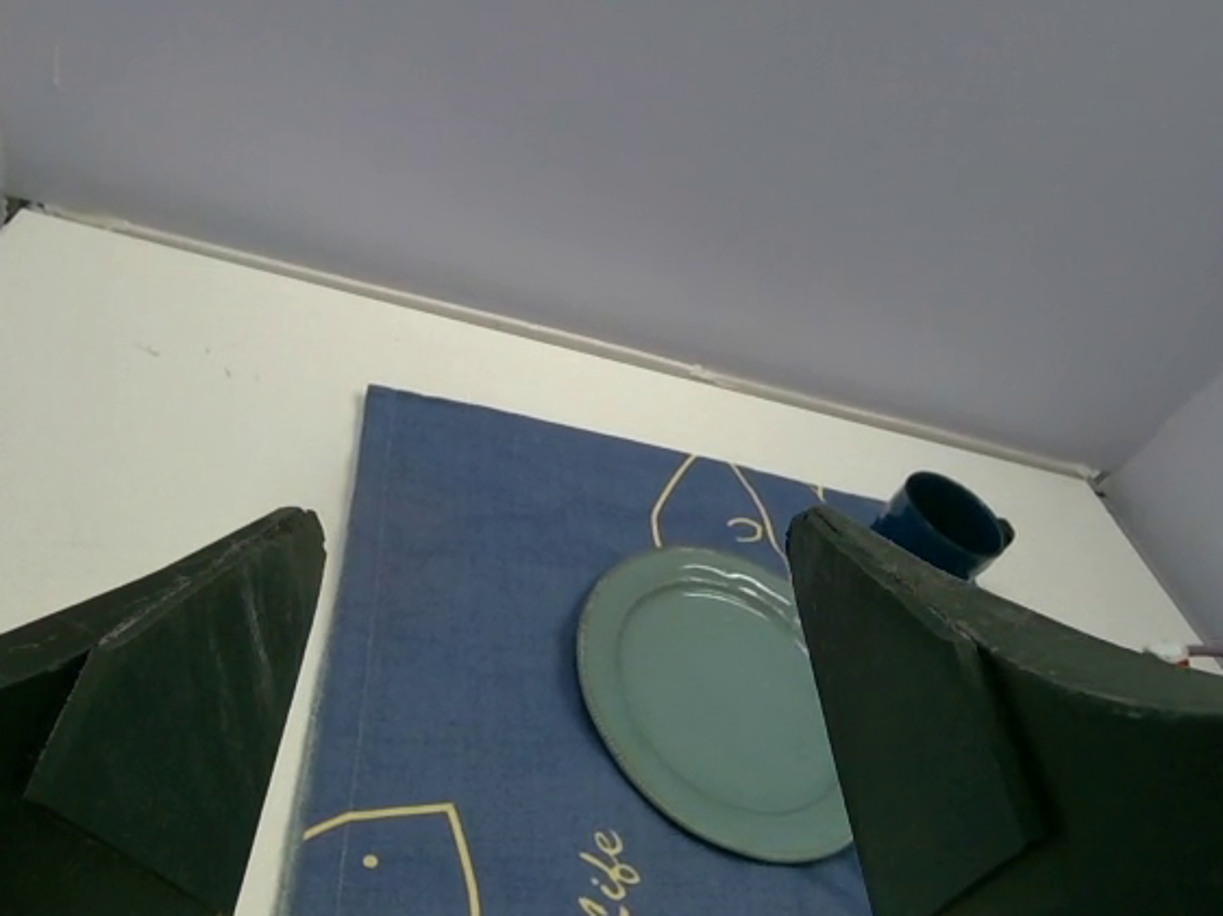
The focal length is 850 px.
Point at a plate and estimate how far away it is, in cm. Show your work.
Location: (701, 697)
Edges: (664, 548), (740, 854)
Span in the image = √((740 − 664)² + (854 − 548)²) = 315 px
Physical span ≈ 20.6 cm
Distance = focal length × physical span ÷ span in the image = 850 × 20.6 ÷ 315 = 55.6 cm
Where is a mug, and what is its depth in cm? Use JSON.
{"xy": [934, 516], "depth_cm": 68.6}
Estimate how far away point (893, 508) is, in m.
0.653
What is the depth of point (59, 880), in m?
0.077
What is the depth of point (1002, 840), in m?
0.076
